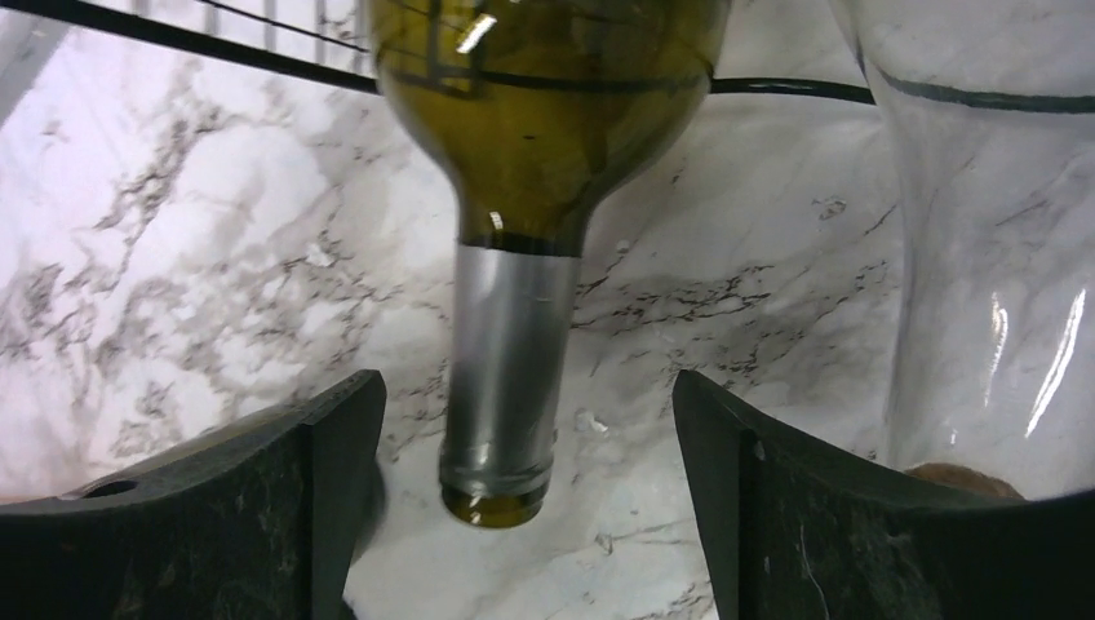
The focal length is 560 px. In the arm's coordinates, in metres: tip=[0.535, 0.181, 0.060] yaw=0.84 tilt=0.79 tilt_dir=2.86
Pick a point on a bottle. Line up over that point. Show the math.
Bottle: at (545, 91)
Spot straight below the gripper: (530, 384)
Gap right in the picture ~ 0.020 m
Gap up in the picture ~ 0.066 m
Picture right, in the arm's axes = (cos(yaw), sin(yaw)) = (cos(0.84), sin(0.84)) = (0.667, 0.745)
Picture up, in the arm's axes = (-sin(yaw), cos(yaw)) = (-0.745, 0.667)
Move = gap right * picture right + gap up * picture up = 0.020 * (0.667, 0.745) + 0.066 * (-0.745, 0.667) = (-0.036, 0.059) m
Goal = tip + move = (0.535, 0.181) + (-0.036, 0.059) = (0.499, 0.240) m
Distance to move = sqrt((-0.036)**2 + 0.059**2) = 0.069 m
Lined up already (within 0.02 m)? 0.069 >= 0.02, so no
